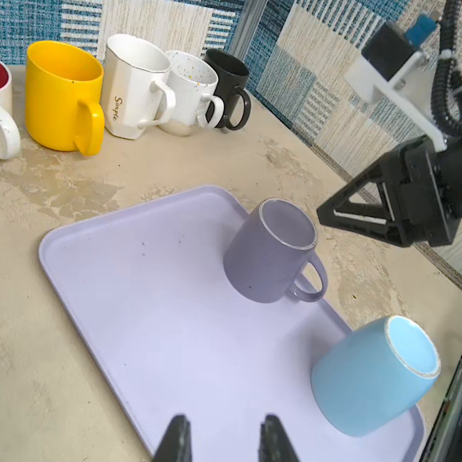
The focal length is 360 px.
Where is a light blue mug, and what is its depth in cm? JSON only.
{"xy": [375, 373], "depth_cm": 31.6}
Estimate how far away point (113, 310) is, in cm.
34.3
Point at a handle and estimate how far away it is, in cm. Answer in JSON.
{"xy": [6, 149], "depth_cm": 37.6}
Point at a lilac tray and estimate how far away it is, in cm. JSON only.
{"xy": [205, 353], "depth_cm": 35.3}
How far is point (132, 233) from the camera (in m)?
0.413
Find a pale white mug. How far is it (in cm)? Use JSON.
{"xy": [194, 100], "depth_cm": 53.6}
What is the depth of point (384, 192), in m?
0.271
